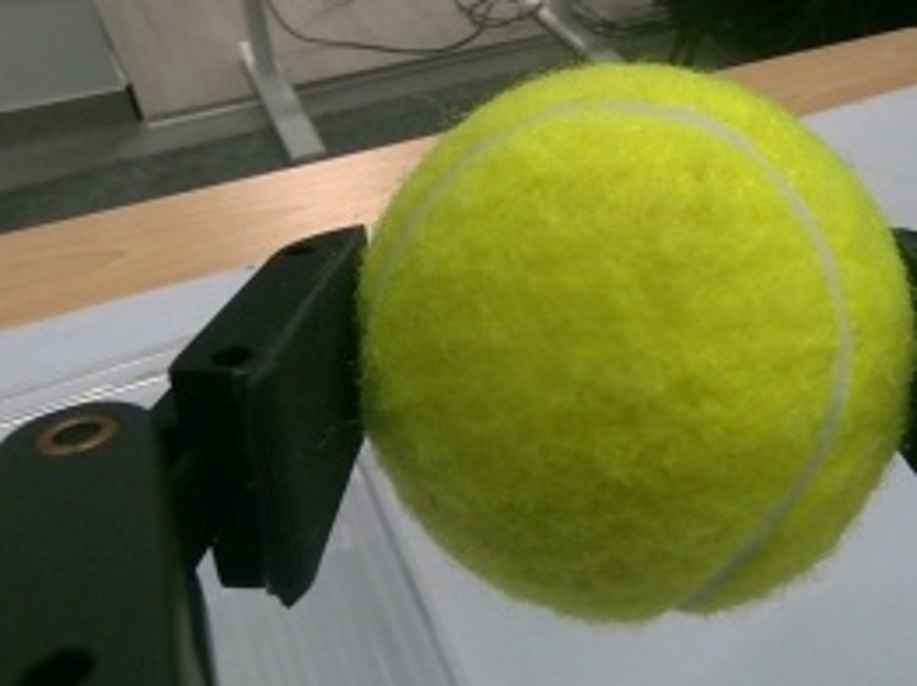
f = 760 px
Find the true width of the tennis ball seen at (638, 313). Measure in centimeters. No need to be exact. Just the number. 7
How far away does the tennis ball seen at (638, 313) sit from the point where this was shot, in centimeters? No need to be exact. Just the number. 8
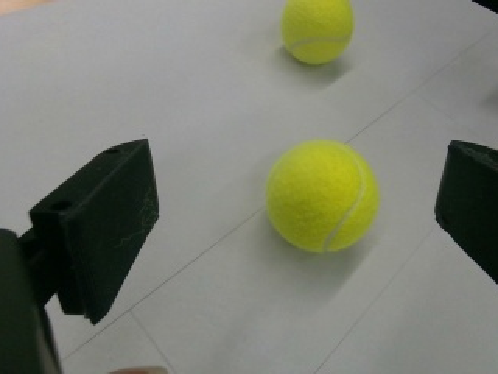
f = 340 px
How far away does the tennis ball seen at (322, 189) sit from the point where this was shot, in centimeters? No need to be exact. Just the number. 17
